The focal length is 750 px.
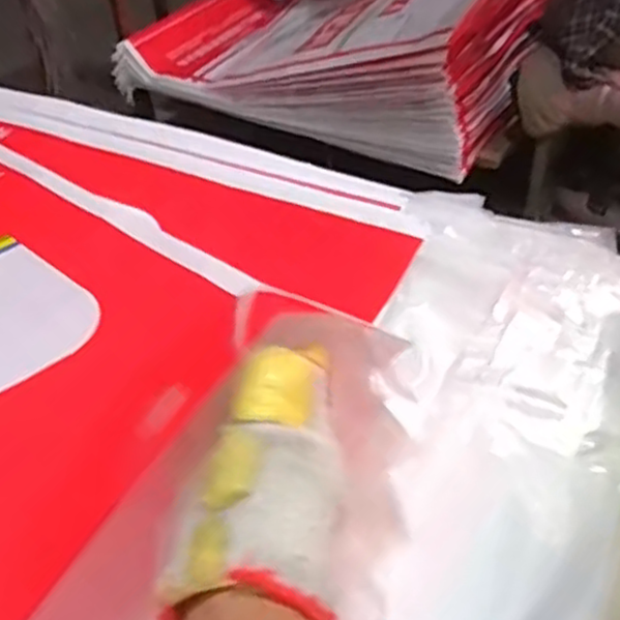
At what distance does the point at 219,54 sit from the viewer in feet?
6.527

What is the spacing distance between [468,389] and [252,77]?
141.2cm

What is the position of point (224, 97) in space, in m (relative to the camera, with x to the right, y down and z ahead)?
(-0.212, -0.523, 1.822)

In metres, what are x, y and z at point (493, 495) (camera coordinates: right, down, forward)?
(0.102, 0.103, 0.423)

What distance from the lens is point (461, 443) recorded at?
44.8 cm

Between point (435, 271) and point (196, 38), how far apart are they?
166.5cm

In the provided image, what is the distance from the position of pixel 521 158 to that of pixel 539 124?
9.6 centimetres

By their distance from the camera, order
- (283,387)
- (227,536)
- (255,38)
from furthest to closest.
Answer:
1. (255,38)
2. (283,387)
3. (227,536)

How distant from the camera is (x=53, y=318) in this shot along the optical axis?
1.538 ft

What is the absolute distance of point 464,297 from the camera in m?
0.542

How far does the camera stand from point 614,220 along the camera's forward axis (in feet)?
6.112

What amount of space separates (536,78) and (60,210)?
1118 mm

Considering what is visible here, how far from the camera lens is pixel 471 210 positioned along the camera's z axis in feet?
2.015

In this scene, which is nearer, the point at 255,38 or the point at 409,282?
the point at 409,282

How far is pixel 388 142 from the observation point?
1595 millimetres

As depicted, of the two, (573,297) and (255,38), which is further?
(255,38)

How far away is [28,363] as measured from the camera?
0.438 m

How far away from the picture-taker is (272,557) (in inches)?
10.17

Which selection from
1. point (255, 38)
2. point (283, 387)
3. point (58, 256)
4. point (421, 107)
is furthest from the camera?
point (255, 38)

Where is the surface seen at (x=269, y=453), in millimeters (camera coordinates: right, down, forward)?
(-14, 51, 269)

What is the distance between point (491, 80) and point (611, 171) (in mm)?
447

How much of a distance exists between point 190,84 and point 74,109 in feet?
3.837
